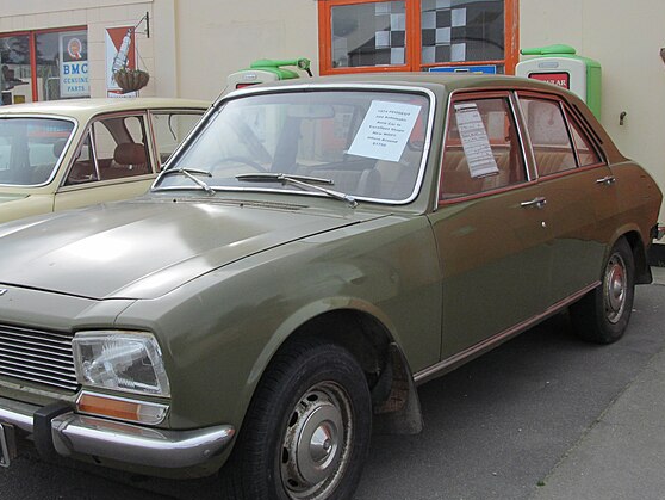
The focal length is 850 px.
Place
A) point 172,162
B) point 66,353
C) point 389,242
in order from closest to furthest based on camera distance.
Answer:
1. point 66,353
2. point 389,242
3. point 172,162

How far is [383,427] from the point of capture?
141 inches

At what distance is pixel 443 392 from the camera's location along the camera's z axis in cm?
463

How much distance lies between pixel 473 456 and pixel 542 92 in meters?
2.12

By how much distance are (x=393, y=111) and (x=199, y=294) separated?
161cm

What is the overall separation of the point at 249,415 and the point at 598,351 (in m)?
3.16

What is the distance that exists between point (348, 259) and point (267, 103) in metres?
1.41

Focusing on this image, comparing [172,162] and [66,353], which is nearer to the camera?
[66,353]

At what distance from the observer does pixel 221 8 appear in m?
9.36

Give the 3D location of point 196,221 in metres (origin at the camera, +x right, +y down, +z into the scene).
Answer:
(-0.57, -0.12, 3.48)

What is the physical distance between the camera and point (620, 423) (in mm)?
4209

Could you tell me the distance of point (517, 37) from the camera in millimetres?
7908

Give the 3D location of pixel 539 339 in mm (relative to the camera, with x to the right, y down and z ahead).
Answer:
(1332, 575, 5598)

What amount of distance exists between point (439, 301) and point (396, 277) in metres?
0.32

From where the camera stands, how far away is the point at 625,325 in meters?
5.61

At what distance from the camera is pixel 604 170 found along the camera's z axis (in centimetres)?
519

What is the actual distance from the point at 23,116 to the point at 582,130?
3745mm

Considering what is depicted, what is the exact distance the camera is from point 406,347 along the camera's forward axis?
11.2ft

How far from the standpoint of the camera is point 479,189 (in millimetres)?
3997

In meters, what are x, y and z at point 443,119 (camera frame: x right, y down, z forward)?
(0.50, -0.58, 3.81)

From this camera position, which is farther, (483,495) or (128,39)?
(128,39)

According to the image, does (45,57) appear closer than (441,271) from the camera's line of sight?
No

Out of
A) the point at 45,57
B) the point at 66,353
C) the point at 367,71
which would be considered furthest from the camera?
the point at 45,57
